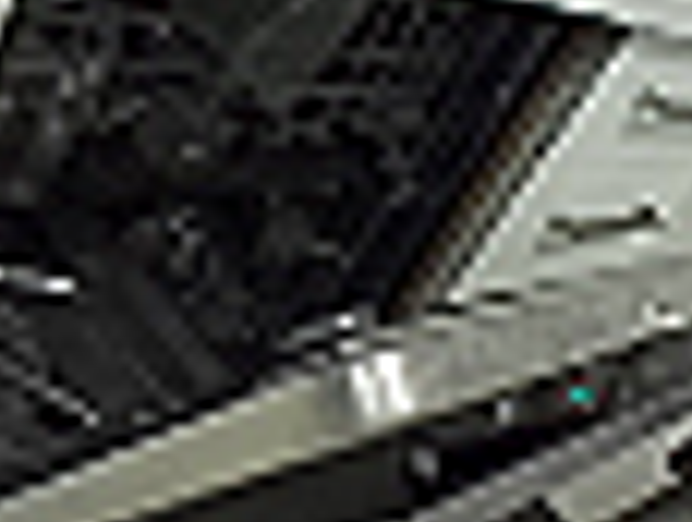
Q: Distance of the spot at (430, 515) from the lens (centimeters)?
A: ~45.6cm
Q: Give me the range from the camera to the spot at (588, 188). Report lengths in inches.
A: ~44.8in
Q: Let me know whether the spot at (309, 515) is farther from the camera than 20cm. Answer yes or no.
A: yes
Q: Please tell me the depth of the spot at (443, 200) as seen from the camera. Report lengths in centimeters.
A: ~107.8cm
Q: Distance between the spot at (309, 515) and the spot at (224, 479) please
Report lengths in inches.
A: ~1.6in
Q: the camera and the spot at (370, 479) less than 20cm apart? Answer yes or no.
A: no
